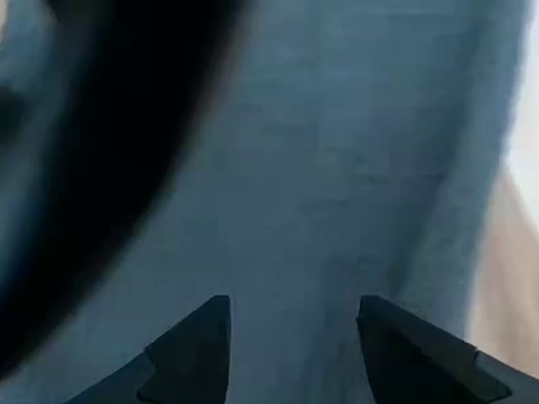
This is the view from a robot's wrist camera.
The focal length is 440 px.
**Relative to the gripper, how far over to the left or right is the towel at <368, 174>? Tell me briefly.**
Just about 3.2 centimeters to the right.

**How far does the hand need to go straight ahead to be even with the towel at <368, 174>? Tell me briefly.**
The towel at <368, 174> is 7.0 centimeters ahead.

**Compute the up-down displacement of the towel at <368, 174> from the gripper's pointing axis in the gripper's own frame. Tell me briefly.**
The towel at <368, 174> is 2.1 centimeters up.

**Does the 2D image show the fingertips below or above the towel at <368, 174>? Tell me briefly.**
The fingertips appear below the towel at <368, 174> in the 2D image.

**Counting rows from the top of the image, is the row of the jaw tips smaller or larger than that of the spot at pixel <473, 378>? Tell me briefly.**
The row number is smaller for the jaw tips.

